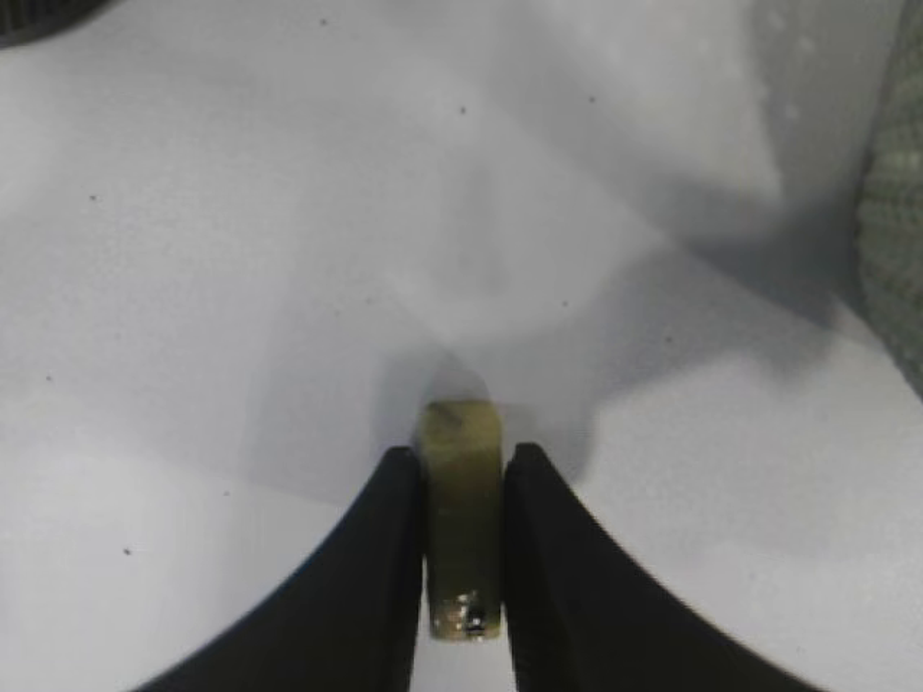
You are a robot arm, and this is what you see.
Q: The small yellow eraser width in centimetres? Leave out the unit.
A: 1
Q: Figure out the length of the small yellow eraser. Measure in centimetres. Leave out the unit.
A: 4
